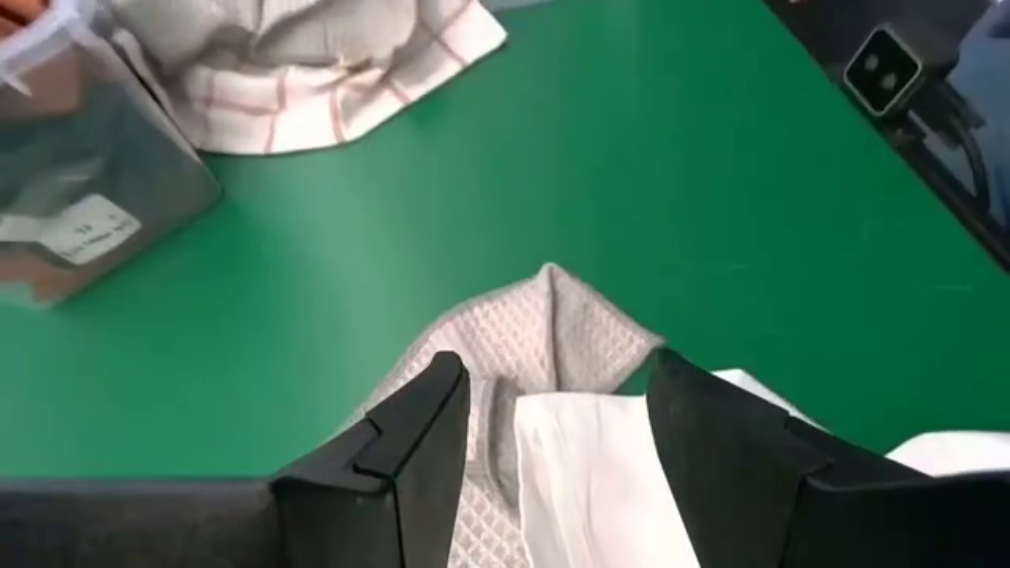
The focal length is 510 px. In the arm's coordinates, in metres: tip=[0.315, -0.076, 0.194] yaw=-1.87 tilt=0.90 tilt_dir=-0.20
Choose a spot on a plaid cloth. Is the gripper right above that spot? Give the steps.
Plaid cloth: pixel (246, 109)
Going straight down, the gripper lands at: (572, 486)
Offset right in the picture ≈ -0.233 m
Offset up in the picture ≈ 0.284 m
Picture right, in the arm's axes = (cos(yaw), sin(yaw)) = (cos(-1.87), sin(-1.87)) = (-0.295, -0.956)
Picture up, in the arm's axes = (-sin(yaw), cos(yaw)) = (0.956, -0.295)
Move = offset right × picture right + offset up × picture up = -0.233 × (-0.295, -0.956) + 0.284 × (0.956, -0.295) = (0.340, 0.139) m
Goal = tip + move = (0.315, -0.076) + (0.340, 0.139) = (0.655, 0.063) m
Length of the move = √(0.340² + 0.139²) = 0.367 m
Lined up (within 0.02 m)? 0.367 ≥ 0.02, so no
